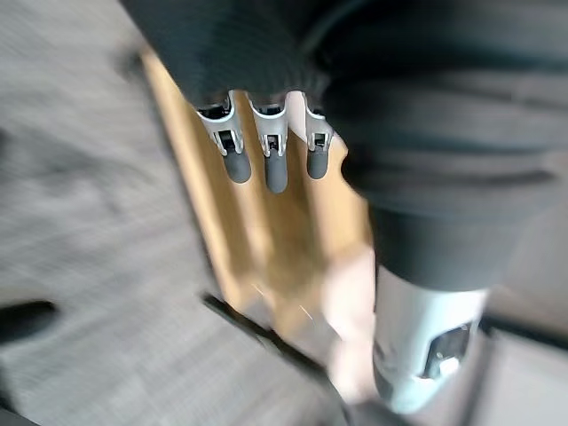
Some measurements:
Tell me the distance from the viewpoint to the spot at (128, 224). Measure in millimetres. Around 547 millimetres.
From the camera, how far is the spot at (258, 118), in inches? Around 5.5 inches.
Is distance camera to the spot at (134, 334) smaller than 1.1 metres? Yes.
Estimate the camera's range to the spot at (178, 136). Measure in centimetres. Around 54.1 centimetres.
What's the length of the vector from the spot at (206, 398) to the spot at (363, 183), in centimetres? Around 84.6 centimetres.
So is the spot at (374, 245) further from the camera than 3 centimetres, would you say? Yes.
